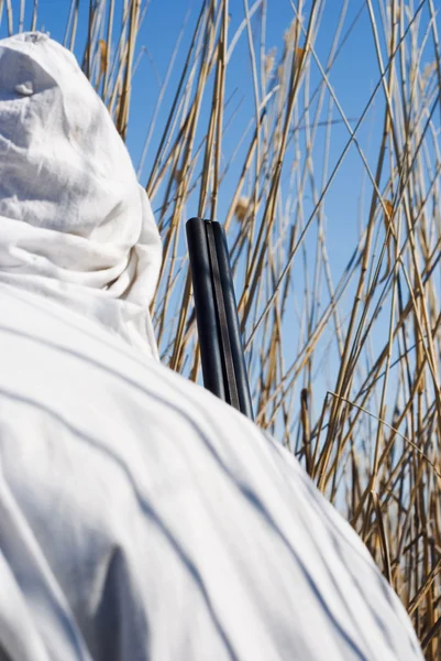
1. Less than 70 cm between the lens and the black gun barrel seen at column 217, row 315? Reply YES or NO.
NO
